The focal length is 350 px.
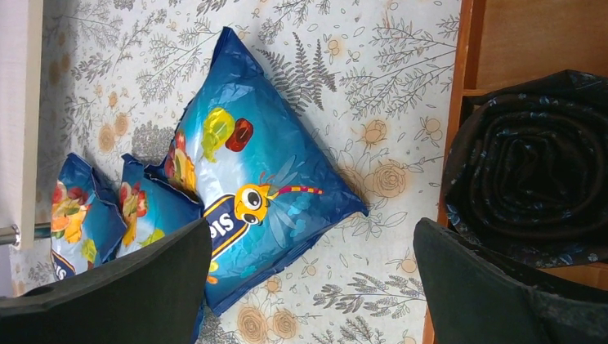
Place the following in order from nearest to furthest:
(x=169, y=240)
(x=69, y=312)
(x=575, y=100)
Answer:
(x=69, y=312), (x=169, y=240), (x=575, y=100)

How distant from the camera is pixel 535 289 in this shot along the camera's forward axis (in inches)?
2.81

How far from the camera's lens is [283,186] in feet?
0.934

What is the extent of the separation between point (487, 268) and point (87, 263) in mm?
485

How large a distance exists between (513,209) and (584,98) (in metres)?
0.069

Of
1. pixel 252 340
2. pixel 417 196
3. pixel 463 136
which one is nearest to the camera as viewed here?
pixel 463 136

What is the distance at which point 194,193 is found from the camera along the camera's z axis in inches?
12.92

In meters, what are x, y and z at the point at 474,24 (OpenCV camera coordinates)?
(0.102, -0.088, 0.210)

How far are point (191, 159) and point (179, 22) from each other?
0.599 feet

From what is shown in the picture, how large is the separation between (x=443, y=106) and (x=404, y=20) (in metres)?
0.073

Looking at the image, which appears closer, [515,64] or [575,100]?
[575,100]

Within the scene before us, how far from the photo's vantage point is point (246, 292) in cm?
34.4

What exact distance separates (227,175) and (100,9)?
14.25 inches

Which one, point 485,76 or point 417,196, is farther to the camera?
point 417,196

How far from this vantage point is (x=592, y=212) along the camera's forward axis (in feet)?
0.527

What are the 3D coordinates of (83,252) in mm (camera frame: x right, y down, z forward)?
(-278, 101, 447)

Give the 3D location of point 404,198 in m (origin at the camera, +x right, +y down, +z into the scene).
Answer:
(0.077, 0.021, 0.266)

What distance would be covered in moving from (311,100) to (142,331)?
0.814ft

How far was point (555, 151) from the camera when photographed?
7.26 inches

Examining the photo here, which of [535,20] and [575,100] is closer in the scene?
[575,100]

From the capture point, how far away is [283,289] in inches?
12.98

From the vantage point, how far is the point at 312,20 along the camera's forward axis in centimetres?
30.9

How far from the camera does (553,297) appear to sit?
2.52 inches
